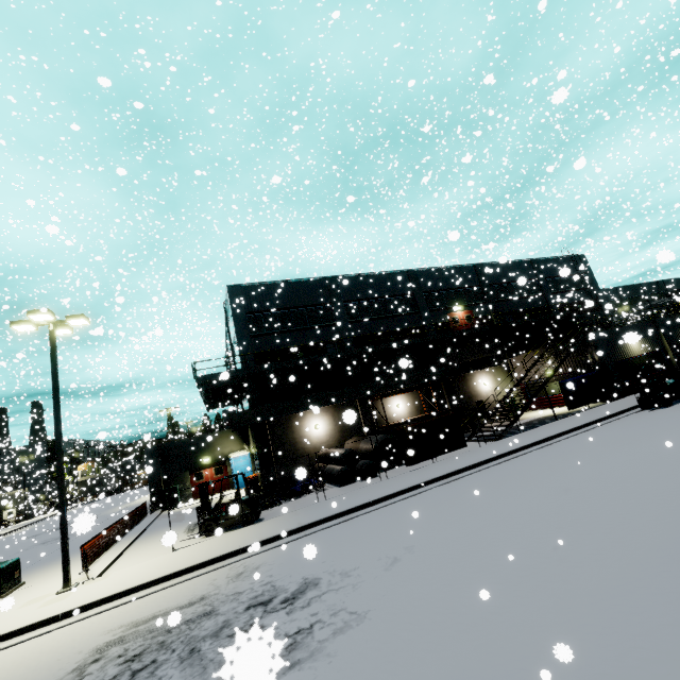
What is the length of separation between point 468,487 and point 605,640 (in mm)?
8637

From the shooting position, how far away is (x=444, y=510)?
10.9m

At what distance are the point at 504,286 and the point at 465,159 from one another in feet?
111

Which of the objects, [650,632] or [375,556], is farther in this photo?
[375,556]

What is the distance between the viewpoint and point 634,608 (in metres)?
4.88

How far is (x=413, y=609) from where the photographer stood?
616 cm

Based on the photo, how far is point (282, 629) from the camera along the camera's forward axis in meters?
6.59

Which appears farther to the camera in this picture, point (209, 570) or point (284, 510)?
point (209, 570)

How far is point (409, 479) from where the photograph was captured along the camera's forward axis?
15281 millimetres

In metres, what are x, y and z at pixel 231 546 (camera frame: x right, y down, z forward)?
(-3.83, 7.27, 11.97)

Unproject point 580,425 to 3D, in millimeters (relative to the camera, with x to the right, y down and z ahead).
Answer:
(12586, 4473, 17781)

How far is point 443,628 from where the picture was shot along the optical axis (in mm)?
5477

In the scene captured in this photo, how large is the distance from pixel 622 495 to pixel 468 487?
5.02 meters

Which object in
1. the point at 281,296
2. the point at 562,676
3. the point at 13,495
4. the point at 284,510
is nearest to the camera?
the point at 562,676

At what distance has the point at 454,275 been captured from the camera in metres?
33.3

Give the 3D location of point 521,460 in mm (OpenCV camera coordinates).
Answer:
(7876, 5243, 14781)

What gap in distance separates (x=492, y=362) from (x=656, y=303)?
6593 centimetres

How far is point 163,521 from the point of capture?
2186 centimetres

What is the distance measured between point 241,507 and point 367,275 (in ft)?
70.0

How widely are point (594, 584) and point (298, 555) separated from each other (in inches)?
299

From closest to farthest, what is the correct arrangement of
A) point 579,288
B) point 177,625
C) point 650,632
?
point 650,632
point 177,625
point 579,288

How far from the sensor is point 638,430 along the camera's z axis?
14.8 metres

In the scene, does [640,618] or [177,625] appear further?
[177,625]
